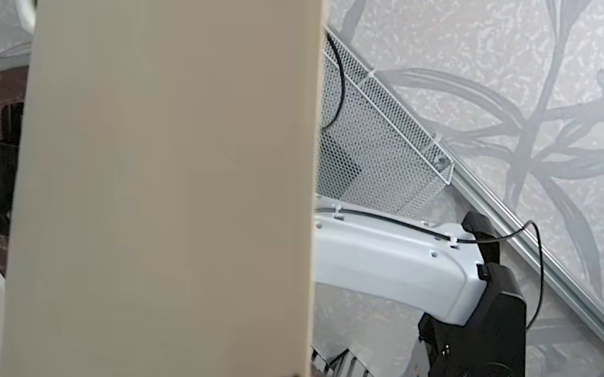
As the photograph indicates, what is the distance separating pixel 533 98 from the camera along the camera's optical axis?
2.426 feet

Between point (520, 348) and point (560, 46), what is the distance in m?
0.462

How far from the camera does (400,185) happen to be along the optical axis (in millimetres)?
807

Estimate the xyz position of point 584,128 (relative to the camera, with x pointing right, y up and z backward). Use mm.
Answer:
(405, 84, -731)

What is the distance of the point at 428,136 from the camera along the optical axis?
2.504 feet

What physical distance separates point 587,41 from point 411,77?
0.806 feet

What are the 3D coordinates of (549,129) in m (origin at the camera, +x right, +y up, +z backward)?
(0.363, 0.083, -0.747)

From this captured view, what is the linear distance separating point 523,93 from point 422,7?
0.619ft

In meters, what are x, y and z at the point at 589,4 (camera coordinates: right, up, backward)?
(0.395, 0.238, -0.677)

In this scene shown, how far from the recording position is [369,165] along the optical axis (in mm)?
812

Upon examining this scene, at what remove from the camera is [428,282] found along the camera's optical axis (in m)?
0.408

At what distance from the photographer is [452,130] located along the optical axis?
0.790 meters

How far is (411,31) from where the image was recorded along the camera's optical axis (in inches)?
29.99

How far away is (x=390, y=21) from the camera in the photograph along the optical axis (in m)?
0.767

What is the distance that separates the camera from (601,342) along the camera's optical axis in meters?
0.812
